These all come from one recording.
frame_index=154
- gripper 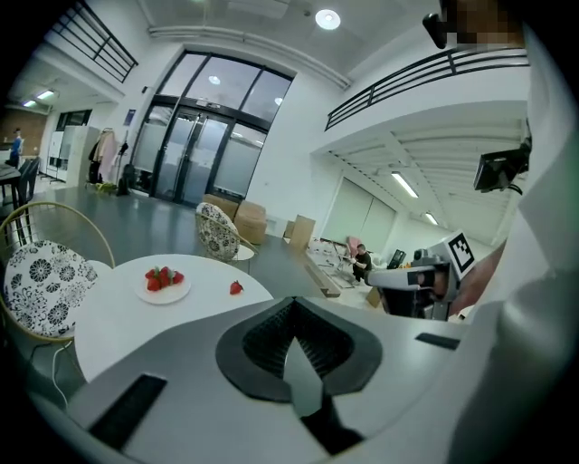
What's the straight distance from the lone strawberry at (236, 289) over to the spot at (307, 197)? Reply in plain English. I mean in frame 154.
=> The vector from the lone strawberry at (236, 289) to the spot at (307, 197) has a length of 3.51 m.
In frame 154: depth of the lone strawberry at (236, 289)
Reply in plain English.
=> The range from the camera to the lone strawberry at (236, 289) is 0.36 m.
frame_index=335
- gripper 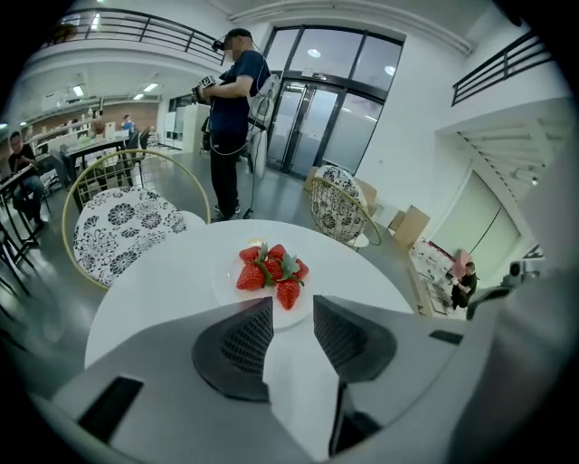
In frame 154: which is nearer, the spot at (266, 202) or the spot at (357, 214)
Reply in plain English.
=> In the depth comparison of the spot at (266, 202) and the spot at (357, 214), the closer one is the spot at (266, 202).
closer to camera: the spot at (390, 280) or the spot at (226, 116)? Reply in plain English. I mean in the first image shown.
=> Between the spot at (390, 280) and the spot at (226, 116), the one more in the foreground is the spot at (390, 280).
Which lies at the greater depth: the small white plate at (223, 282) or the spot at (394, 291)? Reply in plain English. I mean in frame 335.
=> Between the small white plate at (223, 282) and the spot at (394, 291), the greater distance from the camera belongs to the spot at (394, 291).
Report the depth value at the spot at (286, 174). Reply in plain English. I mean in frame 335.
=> From the lens, the spot at (286, 174) is about 3.57 m away.
